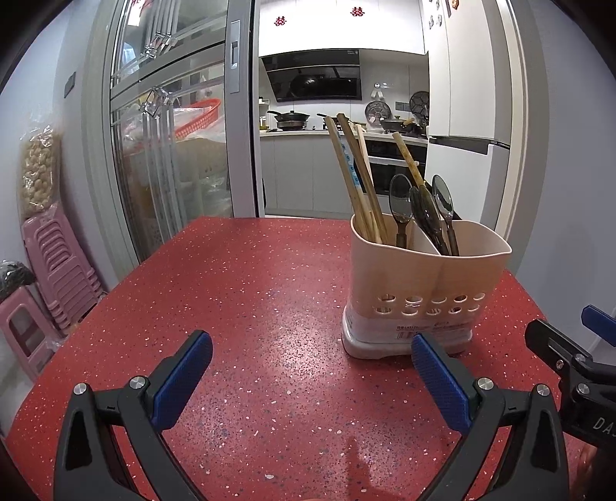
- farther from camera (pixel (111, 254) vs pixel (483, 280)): pixel (111, 254)
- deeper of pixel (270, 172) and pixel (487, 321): pixel (270, 172)
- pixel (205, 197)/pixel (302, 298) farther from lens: pixel (205, 197)
